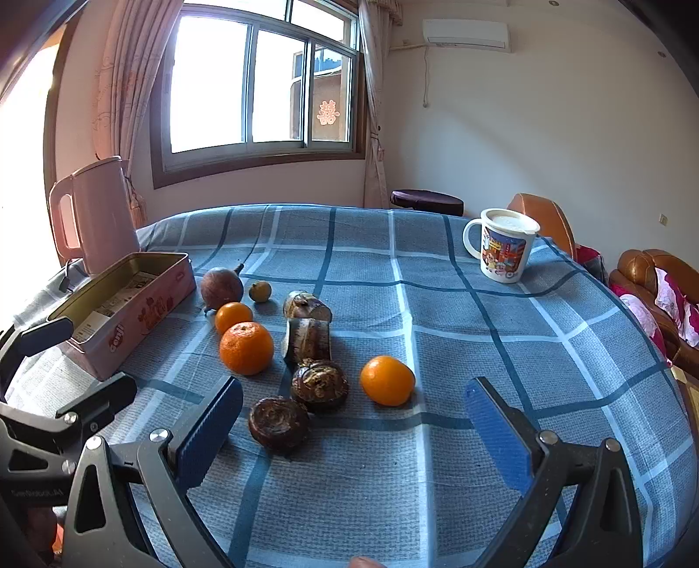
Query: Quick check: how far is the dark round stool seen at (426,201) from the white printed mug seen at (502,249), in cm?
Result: Approx. 169.5 cm.
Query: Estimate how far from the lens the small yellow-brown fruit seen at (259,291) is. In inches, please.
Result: Approx. 11.7 in.
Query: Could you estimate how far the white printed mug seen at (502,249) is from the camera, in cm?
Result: Approx. 34.4 cm.
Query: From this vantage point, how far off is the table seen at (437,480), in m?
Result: Approx. 0.133 m.
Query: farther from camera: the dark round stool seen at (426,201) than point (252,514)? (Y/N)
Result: Y.
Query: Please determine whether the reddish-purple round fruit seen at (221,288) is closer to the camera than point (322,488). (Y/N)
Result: N.
